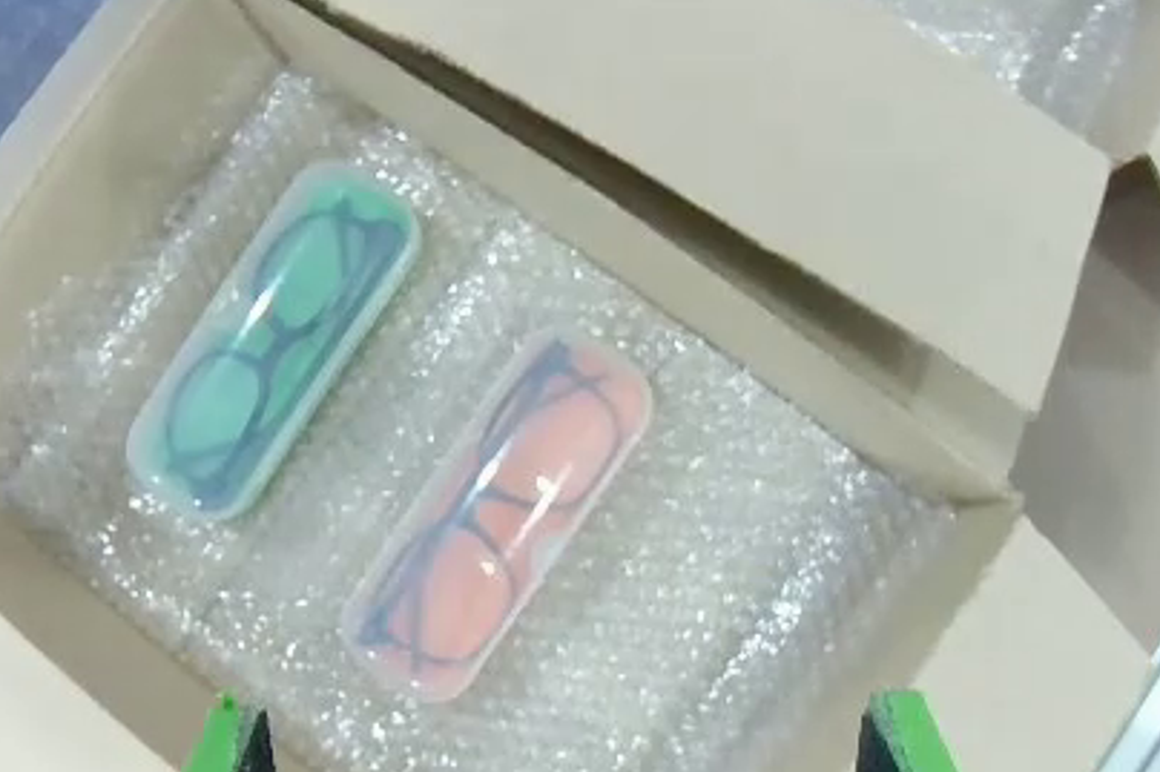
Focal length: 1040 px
The longest side of the mint green case is approximately 0.164m.
Measured from the camera, the mint green case is 0.419m away.
